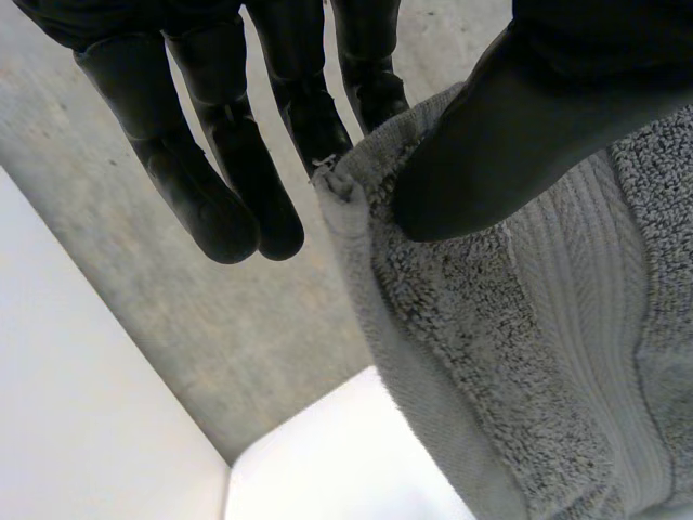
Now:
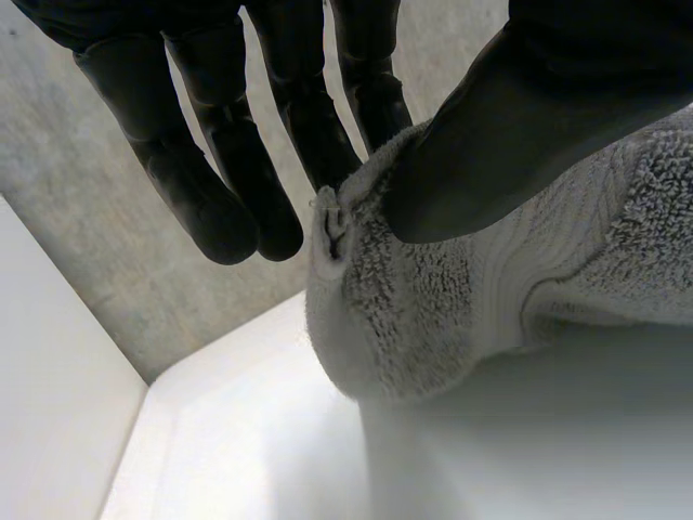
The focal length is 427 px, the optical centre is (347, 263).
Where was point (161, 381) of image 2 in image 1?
[242, 460]
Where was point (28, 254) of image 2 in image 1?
[126, 353]
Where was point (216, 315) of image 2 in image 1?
[288, 395]
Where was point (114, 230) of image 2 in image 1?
[195, 322]
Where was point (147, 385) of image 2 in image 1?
[229, 465]
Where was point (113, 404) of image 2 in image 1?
[204, 492]
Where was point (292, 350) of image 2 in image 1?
[371, 437]
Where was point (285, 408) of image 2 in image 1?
[376, 506]
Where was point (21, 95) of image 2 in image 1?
[117, 213]
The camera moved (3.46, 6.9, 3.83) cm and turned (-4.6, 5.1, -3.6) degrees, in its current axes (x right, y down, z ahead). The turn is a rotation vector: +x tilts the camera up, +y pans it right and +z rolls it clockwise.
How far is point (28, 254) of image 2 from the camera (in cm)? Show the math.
Match in image 1: (126, 353)
Lens distortion: small
With the camera's turn undone = (126, 353) rotated by (4.6, -5.1, 3.6) degrees = (74, 306)
Parallax in y = 306 - 254 = 52 px
Pixels from centre = 306 - 263 = 43 px
Depth = (focal length * move down - pixels from centre * move ahead) / parallax = (427 * 6.9 - 43 * 3.83) / 52 = (2946.3 - 164.69) / 52 = 2781.61 / 52 = 53.5 cm
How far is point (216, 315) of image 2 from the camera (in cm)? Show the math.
Match in image 1: (288, 395)
Lens distortion: small
With the camera's turn undone = (288, 395) rotated by (4.6, -5.1, 3.6) degrees = (243, 355)
Parallax in y = 355 - 315 = 40 px
Pixels from centre = 355 - 263 = 92 px
Depth = (focal length * move down - pixels from centre * move ahead) / parallax = (427 * 6.9 - 92 * 3.83) / 40 = (2946.3 - 352.36) / 40 = 2593.94 / 40 = 64.8 cm
